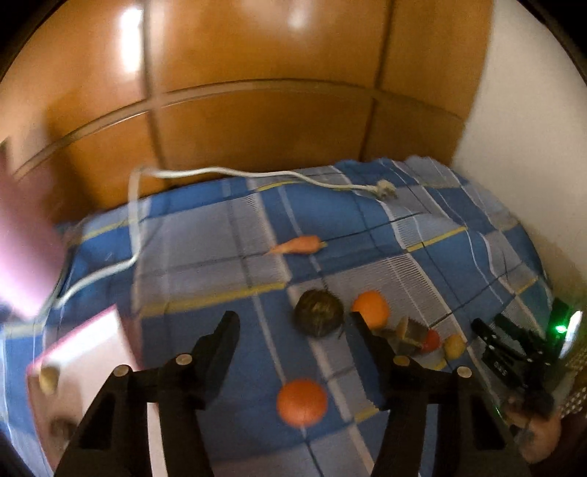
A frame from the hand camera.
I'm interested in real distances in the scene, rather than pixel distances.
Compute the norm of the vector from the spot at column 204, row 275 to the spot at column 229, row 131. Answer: About 229 mm.
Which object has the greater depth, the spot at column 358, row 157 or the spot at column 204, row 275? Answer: The spot at column 358, row 157.
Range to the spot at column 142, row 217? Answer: About 278 mm.
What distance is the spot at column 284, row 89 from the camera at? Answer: About 281 mm.
